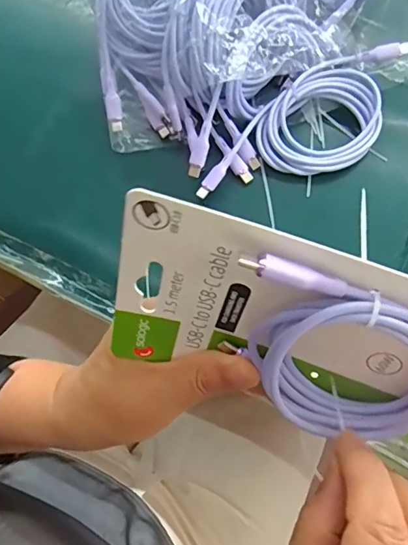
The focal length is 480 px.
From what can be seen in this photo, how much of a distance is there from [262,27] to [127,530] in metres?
0.371

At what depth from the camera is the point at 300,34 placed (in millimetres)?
343

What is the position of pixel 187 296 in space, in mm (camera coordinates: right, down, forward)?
(-7, 10, 205)

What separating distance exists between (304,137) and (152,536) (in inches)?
12.76

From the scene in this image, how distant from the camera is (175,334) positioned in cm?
22.6

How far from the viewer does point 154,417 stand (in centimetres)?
23.8

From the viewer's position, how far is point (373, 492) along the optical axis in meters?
0.165

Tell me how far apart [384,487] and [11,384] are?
20.1cm

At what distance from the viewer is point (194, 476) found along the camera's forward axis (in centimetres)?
45.8

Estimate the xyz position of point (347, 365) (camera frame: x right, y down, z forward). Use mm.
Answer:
(63, 41, 208)

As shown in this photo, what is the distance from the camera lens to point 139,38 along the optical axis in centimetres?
35.1

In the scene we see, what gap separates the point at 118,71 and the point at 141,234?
0.741ft

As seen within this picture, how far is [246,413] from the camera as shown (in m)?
0.493

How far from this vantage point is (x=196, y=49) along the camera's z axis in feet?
1.090

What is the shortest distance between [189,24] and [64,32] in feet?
0.455

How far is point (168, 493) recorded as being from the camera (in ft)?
1.476

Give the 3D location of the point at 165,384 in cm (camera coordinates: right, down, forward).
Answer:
(-1.8, 5.4, 23.3)

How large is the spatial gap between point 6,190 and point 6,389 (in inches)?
7.83
